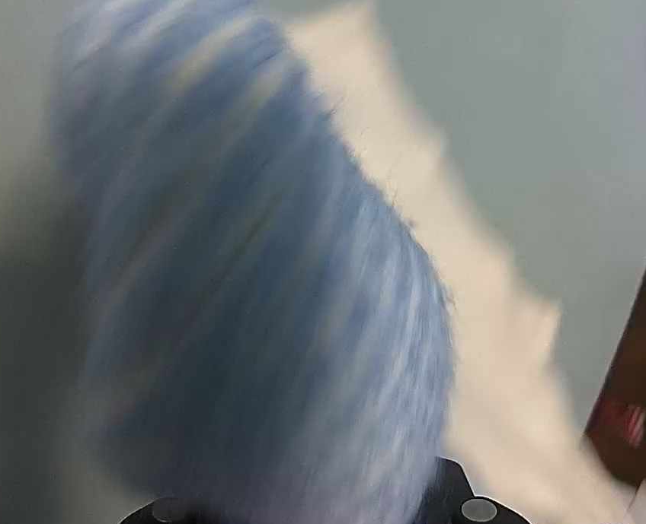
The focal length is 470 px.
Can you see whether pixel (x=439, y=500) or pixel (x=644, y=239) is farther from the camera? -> pixel (x=644, y=239)
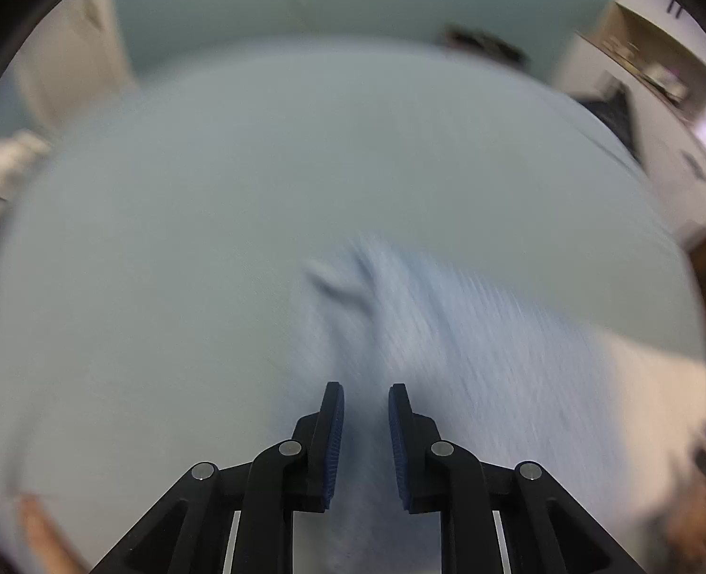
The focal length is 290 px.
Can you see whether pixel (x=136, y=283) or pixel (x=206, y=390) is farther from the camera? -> pixel (x=136, y=283)
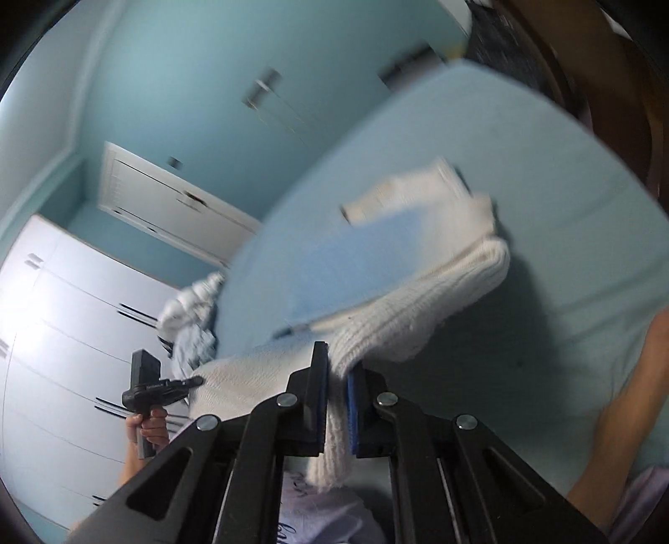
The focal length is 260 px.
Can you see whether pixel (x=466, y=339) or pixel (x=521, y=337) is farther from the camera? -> pixel (x=466, y=339)
